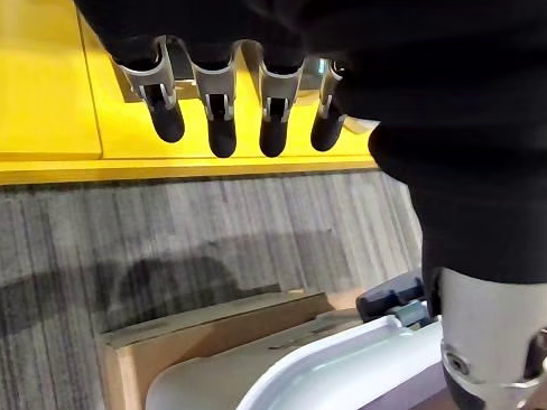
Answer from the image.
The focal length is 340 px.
Input: What's the depth of the spot at pixel (272, 65) in this frame? No need to be exact.
Output: The spot at pixel (272, 65) sits about 14 centimeters away.
Input: Please tell me the depth of the spot at pixel (111, 183) as seen from the camera. No need to be exact.
Output: It's about 54 centimeters away.
Input: What's the depth to the spot at pixel (312, 347)? No need to be exact.
Output: Somewhere near 14 centimeters.
Input: The spot at pixel (35, 369) and the spot at pixel (283, 26): which of them is farther from the lens?
Output: It's the spot at pixel (35, 369).
Input: In the actual world, the spot at pixel (312, 347) is how far from the spot at pixel (283, 26)? No need to be exact.
Output: Roughly 12 centimeters in a straight line.
